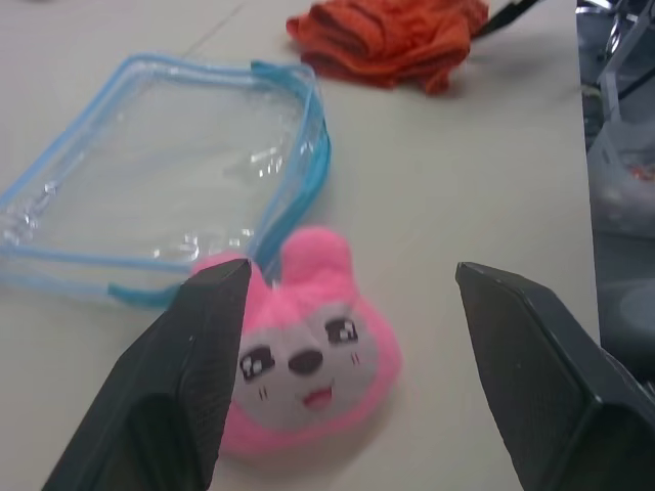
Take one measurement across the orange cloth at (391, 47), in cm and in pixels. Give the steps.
Real span ≈ 17.2 cm
Opposite edges: (302, 47), (469, 47)
Span in the image = 469 - 302 = 167 px
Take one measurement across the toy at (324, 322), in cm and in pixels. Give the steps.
Real span ≈ 10.0 cm
Opposite edges: (304, 442), (340, 236)
Span in the image = sqrt((340 - 304)^2 + (442 - 236)^2) = 209 px
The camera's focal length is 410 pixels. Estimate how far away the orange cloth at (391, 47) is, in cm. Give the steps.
Depth = focal length * real span / span in the image = 410 * 17.2 / 167 = 42.2 cm
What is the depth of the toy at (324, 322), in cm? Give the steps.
Depth = focal length * real span / span in the image = 410 * 10.0 / 209 = 19.6 cm
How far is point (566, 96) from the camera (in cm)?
37.8
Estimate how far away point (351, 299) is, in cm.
19.3
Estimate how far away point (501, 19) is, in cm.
40.2
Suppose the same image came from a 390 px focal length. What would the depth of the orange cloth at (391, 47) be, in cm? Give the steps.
Depth = focal length * real span / span in the image = 390 * 17.2 / 167 = 40.2 cm
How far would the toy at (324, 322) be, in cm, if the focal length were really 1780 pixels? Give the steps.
Depth = focal length * real span / span in the image = 1780 * 10.0 / 209 = 85.2 cm
